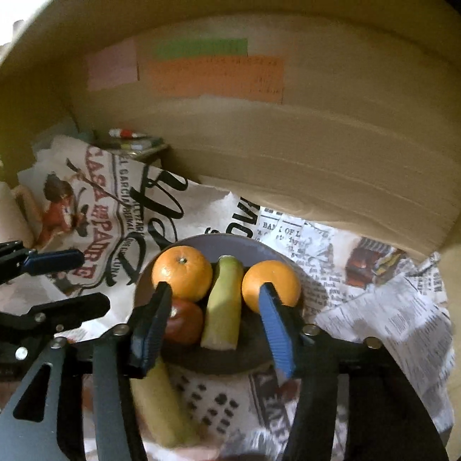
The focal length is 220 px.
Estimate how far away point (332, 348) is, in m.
0.066
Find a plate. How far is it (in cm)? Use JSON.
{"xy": [252, 353], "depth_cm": 19.0}
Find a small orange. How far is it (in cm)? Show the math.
Location: (181, 266)
Edge pixels: (157, 259), (210, 284)
Span in the image = √((210 − 157)² + (284 − 259)²) = 59 px
Physical span ≈ 6.3 cm
Depth = focal length × physical span / span in the image = 220 × 6.3 / 59 = 23.5 cm
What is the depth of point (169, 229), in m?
0.331
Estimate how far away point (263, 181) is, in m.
0.316
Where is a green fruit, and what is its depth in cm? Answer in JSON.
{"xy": [221, 332], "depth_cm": 18.4}
